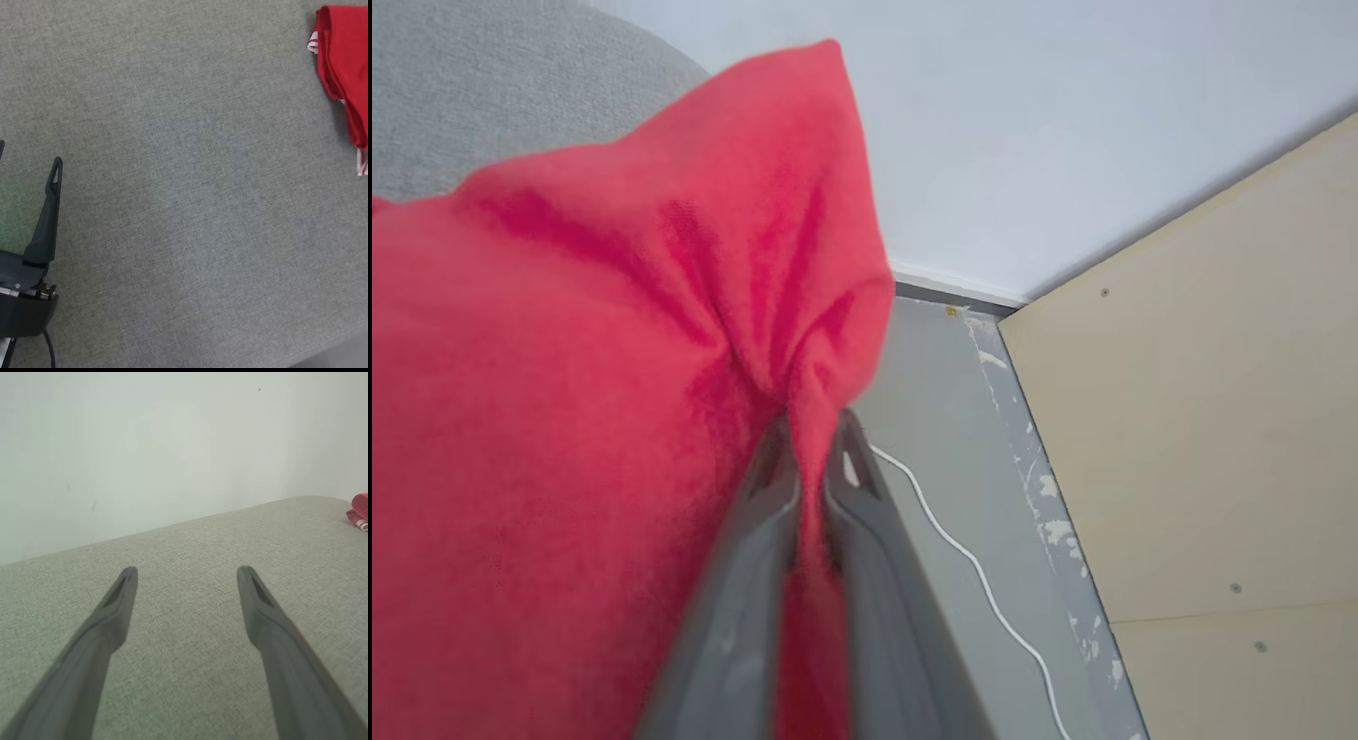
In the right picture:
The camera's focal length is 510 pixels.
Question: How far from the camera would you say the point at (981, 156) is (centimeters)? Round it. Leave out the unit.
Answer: 56

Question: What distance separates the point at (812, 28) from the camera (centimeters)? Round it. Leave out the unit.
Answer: 41

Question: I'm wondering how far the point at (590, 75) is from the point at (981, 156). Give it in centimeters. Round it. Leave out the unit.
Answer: 42

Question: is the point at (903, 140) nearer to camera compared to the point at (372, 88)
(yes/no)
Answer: no

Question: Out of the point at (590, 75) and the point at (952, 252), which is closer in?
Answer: point at (590, 75)

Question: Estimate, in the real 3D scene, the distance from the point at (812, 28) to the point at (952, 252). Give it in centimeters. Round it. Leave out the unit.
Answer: 35

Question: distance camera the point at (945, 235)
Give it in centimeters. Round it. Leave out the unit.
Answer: 66

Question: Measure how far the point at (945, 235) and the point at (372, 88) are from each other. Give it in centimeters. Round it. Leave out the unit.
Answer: 57

